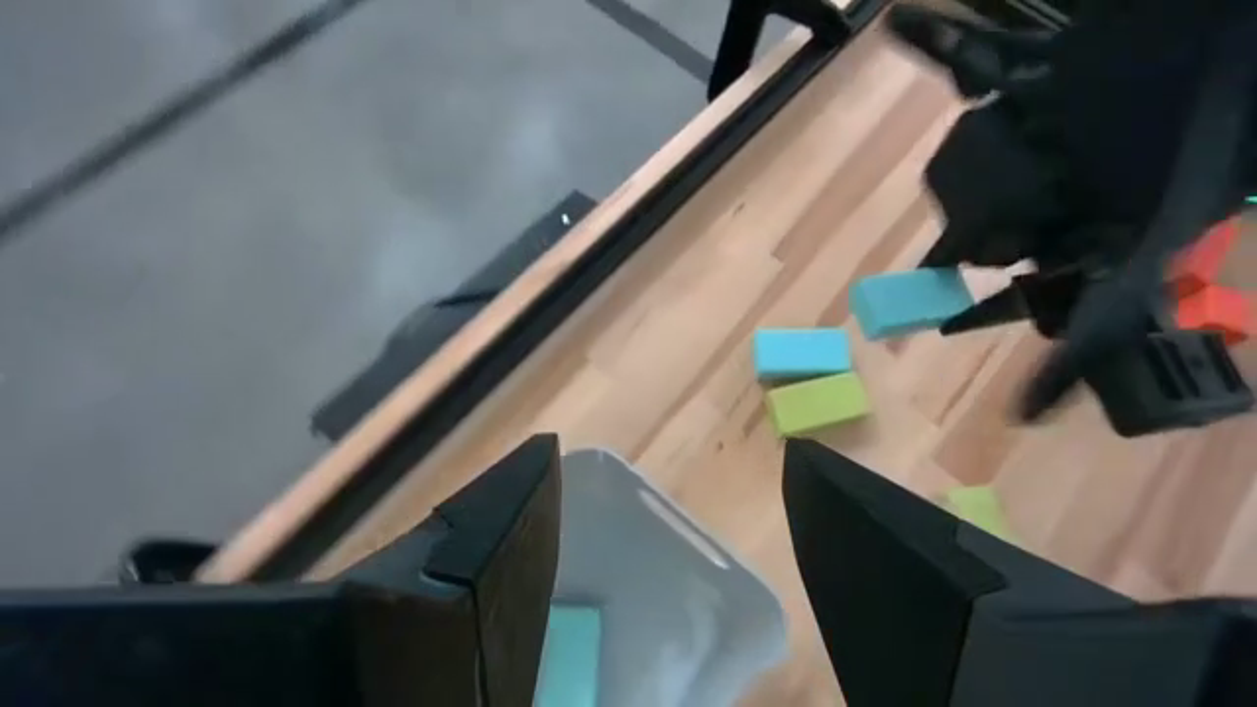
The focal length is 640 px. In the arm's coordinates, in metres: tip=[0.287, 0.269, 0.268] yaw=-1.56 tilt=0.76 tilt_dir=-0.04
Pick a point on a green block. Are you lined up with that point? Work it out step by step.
Green block: pixel (975, 501)
Going straight down, the gripper lands at: (633, 585)
Gap right in the image ~ 0.210 m
Gap up in the image ~ 0.048 m
Image right, in the arm's axes = (cos(yaw), sin(yaw)) = (cos(-1.56), sin(-1.56)) = (0.011, -1.000)
Image up, in the arm's axes = (-sin(yaw), cos(yaw)) = (1.000, 0.011)
Move = gap right * image right + gap up * image up = 0.210 * (0.011, -1.000) + 0.048 * (1.000, 0.011) = (0.050, -0.209) m
New position = tip + move = (0.287, 0.269) + (0.050, -0.209) = (0.337, 0.060) m
Length of the move = sqrt(0.050**2 + (-0.209)**2) = 0.215 m
Lined up (within 0.02 m)? 0.215 >= 0.02, so no
